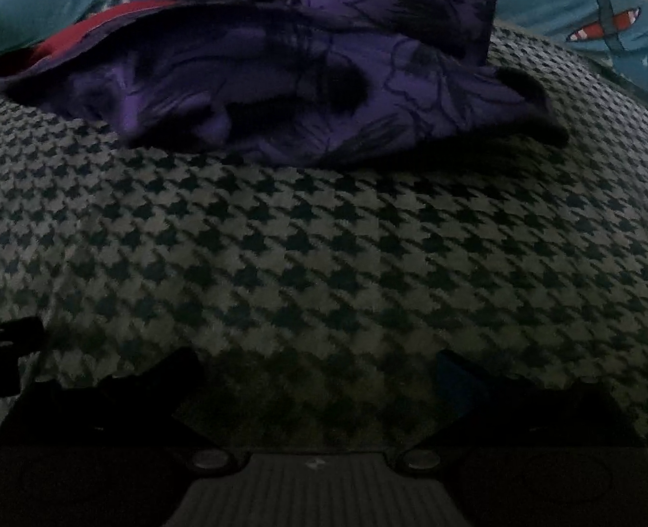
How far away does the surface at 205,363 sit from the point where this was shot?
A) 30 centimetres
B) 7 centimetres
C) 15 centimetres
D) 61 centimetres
C

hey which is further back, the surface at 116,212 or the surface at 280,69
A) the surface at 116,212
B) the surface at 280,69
A

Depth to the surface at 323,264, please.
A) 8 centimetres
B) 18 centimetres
B

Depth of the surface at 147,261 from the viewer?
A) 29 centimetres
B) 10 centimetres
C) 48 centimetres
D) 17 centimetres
D

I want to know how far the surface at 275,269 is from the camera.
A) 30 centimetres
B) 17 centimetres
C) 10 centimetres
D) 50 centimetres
B

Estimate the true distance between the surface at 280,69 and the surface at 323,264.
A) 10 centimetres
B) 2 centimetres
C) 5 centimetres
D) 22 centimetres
A

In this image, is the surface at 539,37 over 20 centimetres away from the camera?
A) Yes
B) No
A

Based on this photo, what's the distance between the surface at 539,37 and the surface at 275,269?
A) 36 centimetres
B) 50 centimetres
B

